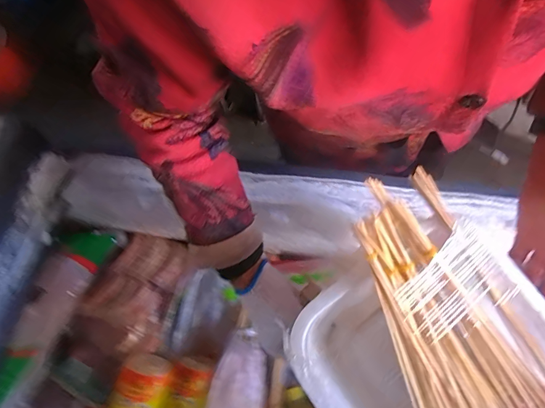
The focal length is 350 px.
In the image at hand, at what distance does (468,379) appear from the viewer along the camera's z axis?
28.2cm

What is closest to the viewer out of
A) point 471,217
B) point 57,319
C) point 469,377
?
point 469,377

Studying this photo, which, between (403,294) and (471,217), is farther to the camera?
(471,217)

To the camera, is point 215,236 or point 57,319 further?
point 57,319

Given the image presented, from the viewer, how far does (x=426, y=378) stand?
0.283 m

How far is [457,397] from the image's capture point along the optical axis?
11.01 inches

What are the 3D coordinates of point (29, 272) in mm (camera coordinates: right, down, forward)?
(-348, 97, 548)

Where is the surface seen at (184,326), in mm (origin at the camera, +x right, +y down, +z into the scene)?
(-177, 248, 758)

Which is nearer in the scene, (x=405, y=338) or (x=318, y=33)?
(x=318, y=33)

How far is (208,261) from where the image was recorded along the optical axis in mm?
393

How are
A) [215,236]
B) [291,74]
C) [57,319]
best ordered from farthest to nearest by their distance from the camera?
[57,319], [215,236], [291,74]

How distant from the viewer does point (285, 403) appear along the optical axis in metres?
0.668

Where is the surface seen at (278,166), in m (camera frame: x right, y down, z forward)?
(0.010, -0.062, 0.576)

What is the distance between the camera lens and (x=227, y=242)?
39.2 centimetres

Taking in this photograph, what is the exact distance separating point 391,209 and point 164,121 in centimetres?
22.9

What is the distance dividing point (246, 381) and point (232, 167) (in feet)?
1.471

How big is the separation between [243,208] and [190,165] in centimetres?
7.9

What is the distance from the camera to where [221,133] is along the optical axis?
0.395 metres

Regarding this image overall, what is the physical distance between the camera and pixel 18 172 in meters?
0.557

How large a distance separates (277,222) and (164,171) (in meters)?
0.224

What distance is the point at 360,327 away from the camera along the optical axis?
1.188ft

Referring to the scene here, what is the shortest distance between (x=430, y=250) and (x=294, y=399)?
502mm

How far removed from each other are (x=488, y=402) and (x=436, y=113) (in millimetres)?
242
